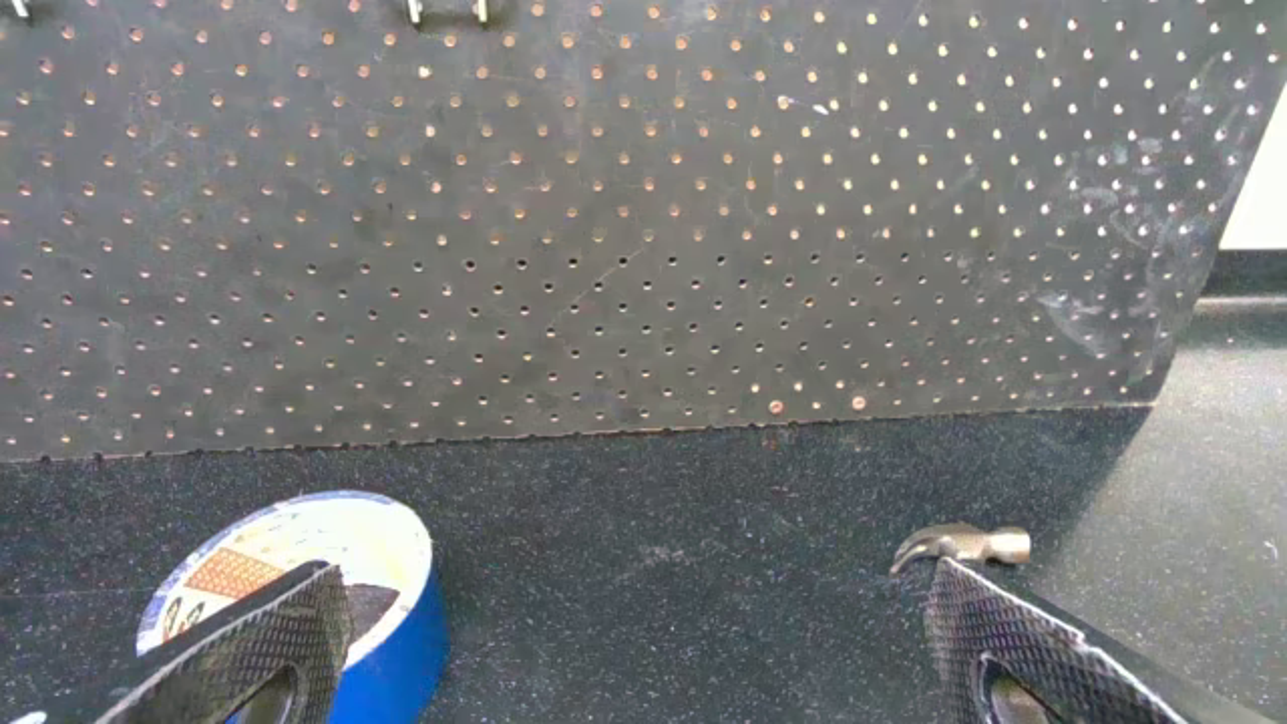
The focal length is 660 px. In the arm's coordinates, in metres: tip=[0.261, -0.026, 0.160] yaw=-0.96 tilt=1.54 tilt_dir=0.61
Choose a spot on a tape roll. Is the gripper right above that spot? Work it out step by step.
Tape roll: pixel (354, 529)
Where the gripper would land: below the picture
Gap right in the picture ~ -0.116 m
Gap up in the picture ~ 0.127 m
Picture right, in the arm's axes = (cos(yaw), sin(yaw)) = (cos(-0.96), sin(-0.96)) = (0.574, -0.819)
Picture up, in the arm's axes = (-sin(yaw), cos(yaw)) = (0.819, 0.574)
Move = gap right * picture right + gap up * picture up = -0.116 * (0.574, -0.819) + 0.127 * (0.819, 0.574) = (0.037, 0.168) m
New position = tip + move = (0.261, -0.026) + (0.037, 0.168) = (0.298, 0.142) m
Length of the move = sqrt(0.037**2 + 0.168**2) = 0.172 m
Lined up (within 0.02 m)? 0.172 >= 0.02, so no
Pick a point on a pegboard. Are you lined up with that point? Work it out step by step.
Pegboard: pixel (588, 218)
Where the gripper would land: below the picture
Gap right in the picture ~ -0.030 m
Gap up in the picture ~ 0.252 m
Picture right, in the arm's axes = (cos(yaw), sin(yaw)) = (cos(-0.96), sin(-0.96)) = (0.574, -0.819)
Picture up, in the arm's axes = (-sin(yaw), cos(yaw)) = (0.819, 0.574)
Move = gap right * picture right + gap up * picture up = -0.030 * (0.574, -0.819) + 0.252 * (0.819, 0.574) = (0.189, 0.169) m
New position = tip + move = (0.261, -0.026) + (0.189, 0.169) = (0.450, 0.143) m
Length of the move = sqrt(0.189**2 + 0.169**2) = 0.254 m
Lined up (within 0.02 m)? 0.254 >= 0.02, so no
